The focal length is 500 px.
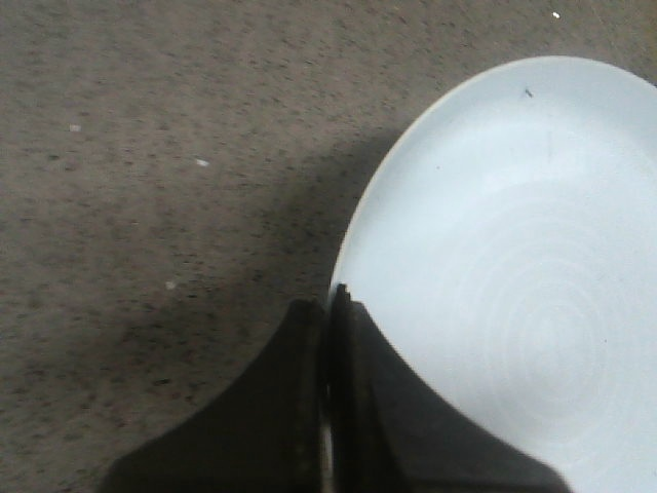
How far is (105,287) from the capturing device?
0.700 feet

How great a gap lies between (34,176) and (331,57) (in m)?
0.159

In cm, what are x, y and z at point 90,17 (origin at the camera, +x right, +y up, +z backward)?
(-11.9, 10.2, -25.3)

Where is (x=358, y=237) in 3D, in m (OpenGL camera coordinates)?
(0.009, -0.004, -0.155)

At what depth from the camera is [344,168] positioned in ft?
0.850

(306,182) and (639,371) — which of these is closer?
(639,371)

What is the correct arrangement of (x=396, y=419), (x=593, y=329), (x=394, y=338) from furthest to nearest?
(x=593, y=329), (x=394, y=338), (x=396, y=419)

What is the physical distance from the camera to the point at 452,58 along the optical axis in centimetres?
29.9

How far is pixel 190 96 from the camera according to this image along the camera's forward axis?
0.252 m

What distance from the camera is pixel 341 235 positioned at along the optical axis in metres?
0.246

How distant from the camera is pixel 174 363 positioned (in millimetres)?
211

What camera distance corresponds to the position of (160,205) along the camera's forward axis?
0.754 feet

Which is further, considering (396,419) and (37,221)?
(37,221)

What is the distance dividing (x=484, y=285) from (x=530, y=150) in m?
0.051

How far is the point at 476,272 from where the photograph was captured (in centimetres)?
17.1

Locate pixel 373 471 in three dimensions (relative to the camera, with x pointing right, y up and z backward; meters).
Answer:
(0.006, -0.032, -0.065)

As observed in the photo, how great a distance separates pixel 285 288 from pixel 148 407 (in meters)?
0.074

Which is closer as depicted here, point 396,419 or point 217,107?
point 396,419

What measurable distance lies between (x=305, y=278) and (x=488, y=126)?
0.109 meters

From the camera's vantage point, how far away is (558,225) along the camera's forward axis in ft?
0.600

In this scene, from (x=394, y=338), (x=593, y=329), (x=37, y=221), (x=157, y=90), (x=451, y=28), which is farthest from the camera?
(x=451, y=28)

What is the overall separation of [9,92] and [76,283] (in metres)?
0.095

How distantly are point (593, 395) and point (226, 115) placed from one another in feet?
0.653
